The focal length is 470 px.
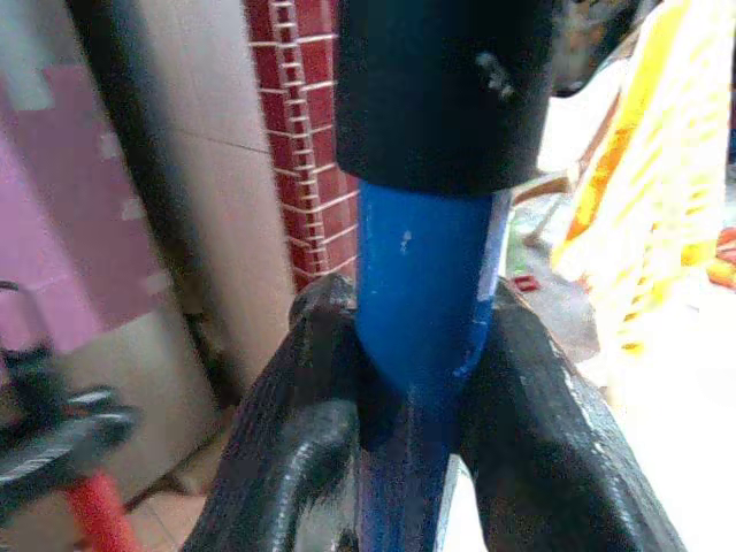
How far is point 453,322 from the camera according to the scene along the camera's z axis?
6.0 centimetres

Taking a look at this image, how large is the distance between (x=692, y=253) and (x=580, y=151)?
402 mm

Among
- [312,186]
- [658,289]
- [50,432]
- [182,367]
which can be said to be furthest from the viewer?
[658,289]

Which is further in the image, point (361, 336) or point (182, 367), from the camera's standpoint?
point (182, 367)

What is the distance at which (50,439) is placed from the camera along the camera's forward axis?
23.5cm

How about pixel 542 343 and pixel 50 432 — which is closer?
pixel 542 343

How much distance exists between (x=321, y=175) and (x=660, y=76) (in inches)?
30.43

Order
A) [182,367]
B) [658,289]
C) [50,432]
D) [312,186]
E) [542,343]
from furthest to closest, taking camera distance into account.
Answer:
[658,289], [182,367], [312,186], [50,432], [542,343]

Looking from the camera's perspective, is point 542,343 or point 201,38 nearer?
point 542,343

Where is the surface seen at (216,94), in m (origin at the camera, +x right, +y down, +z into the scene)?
(-0.206, -0.240, 0.634)

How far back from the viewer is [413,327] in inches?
2.39

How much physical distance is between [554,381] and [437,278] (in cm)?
2.1

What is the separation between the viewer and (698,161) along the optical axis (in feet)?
3.408

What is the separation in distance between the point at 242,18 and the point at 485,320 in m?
0.559

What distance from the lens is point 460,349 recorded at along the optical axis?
6.3cm

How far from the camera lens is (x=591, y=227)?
1.045 meters

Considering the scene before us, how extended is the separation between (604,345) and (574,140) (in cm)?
49.4

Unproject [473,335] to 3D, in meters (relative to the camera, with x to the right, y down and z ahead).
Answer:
(0.014, 0.009, 0.063)

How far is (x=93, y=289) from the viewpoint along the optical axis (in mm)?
759

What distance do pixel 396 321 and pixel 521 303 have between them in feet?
0.086

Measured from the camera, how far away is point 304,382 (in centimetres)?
6.0

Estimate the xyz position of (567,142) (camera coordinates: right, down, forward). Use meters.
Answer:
(0.460, -0.296, 1.067)

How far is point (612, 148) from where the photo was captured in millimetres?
1001
